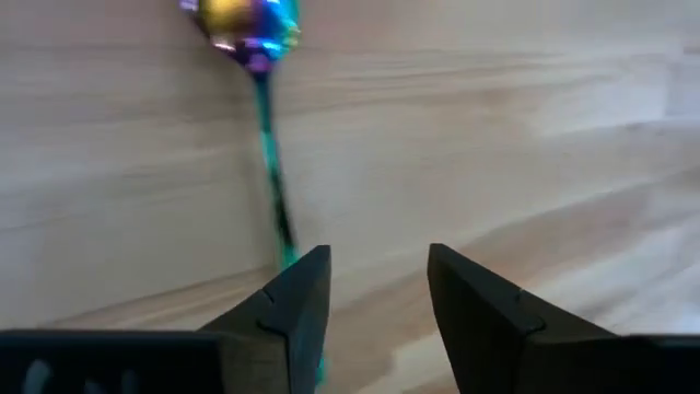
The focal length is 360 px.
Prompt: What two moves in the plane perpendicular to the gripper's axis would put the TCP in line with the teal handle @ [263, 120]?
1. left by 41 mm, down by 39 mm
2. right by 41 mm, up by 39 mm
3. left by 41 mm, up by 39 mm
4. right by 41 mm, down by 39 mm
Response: 3

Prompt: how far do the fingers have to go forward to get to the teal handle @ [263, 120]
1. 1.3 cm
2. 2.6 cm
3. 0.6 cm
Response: 2

